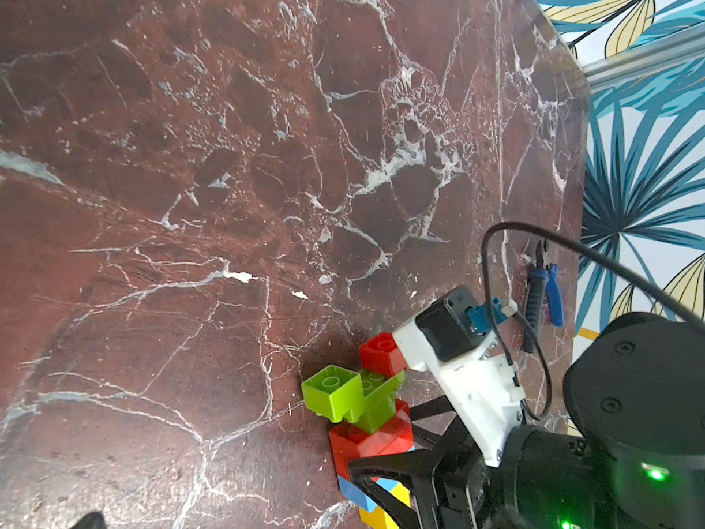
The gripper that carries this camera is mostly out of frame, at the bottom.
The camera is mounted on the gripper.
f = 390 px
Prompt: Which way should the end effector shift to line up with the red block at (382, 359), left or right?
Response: right

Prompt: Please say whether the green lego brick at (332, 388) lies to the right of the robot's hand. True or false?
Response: true

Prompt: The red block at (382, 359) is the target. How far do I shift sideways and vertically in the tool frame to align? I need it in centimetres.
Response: 6.6 to the right; 8.5 down

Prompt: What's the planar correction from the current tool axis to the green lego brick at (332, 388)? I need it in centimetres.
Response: 2.3 to the right; 8.3 down

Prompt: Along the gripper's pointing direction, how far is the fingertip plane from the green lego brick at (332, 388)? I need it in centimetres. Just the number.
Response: 15.7

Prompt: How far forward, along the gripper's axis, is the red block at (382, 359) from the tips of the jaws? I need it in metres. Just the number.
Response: 0.194

